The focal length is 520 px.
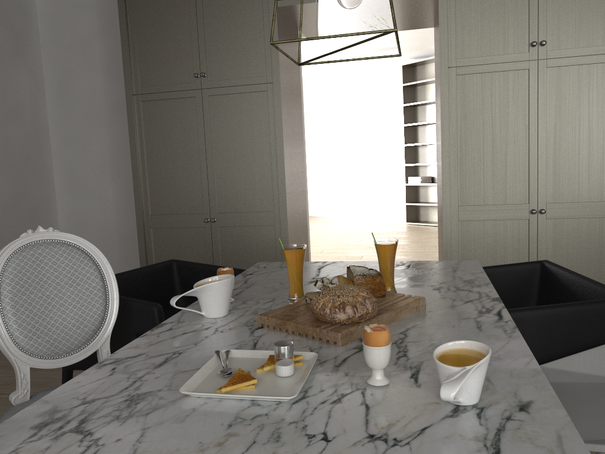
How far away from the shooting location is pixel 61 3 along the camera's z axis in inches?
159

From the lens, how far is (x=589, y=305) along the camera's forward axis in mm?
1352

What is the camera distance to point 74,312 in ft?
4.98

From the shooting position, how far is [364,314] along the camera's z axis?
1.16 m

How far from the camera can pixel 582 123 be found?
9.48ft

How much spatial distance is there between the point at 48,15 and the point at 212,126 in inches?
73.3

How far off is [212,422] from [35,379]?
2.14 meters

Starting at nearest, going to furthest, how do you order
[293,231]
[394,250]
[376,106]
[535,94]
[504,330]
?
[504,330], [394,250], [535,94], [293,231], [376,106]

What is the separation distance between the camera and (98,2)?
3.96 meters

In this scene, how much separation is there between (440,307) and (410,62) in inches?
274

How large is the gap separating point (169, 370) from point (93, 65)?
3637mm

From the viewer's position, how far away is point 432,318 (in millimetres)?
1284

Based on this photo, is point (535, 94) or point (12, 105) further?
point (12, 105)

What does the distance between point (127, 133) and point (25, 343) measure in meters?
2.88

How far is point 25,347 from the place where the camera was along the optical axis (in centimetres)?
142

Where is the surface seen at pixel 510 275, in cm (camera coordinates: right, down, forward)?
(75, 17, 188)

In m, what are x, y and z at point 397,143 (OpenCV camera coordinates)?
(1.53, -1.34, 8.41)

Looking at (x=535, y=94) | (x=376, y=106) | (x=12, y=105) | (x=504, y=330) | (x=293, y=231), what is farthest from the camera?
(x=376, y=106)

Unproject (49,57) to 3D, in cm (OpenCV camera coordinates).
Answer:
(-198, -133, 411)

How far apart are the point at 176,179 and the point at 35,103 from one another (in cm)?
151

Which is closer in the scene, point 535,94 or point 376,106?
point 535,94

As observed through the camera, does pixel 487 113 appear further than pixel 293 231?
No

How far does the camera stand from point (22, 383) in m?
1.41
